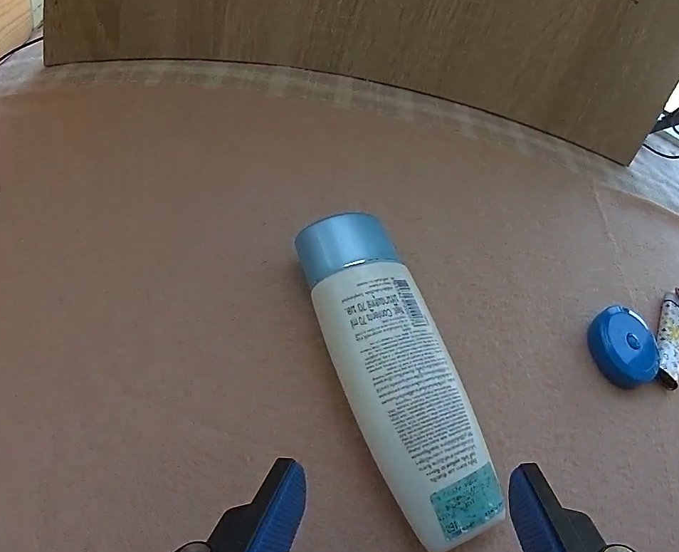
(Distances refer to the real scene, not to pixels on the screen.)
Between point x=628, y=342 and point x=520, y=288, the distance is 0.071 m.
Judging by eye, point x=520, y=288 is 0.228 m from the camera.
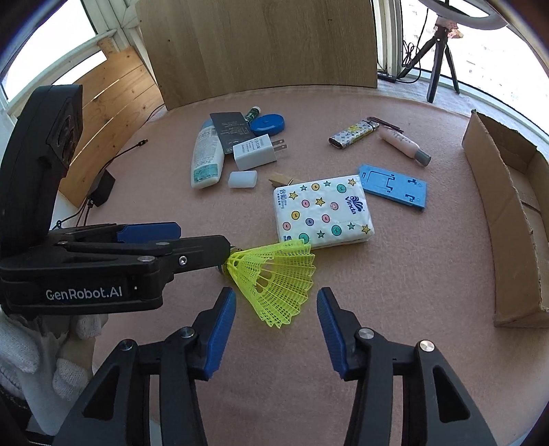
Between point x=209, y=190 and point x=325, y=234, the distance is 0.158 m.
Judging by eye, point x=164, y=266 is 0.085 m from the camera.
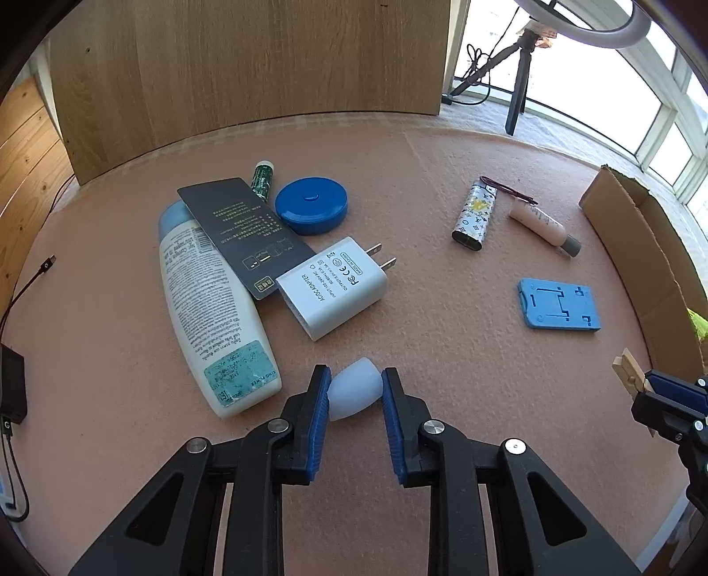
Between point x=514, y=125 and point x=398, y=356, the distance is 0.385 m.
Judging by eye, point x=211, y=460 is 0.063 m from the camera.
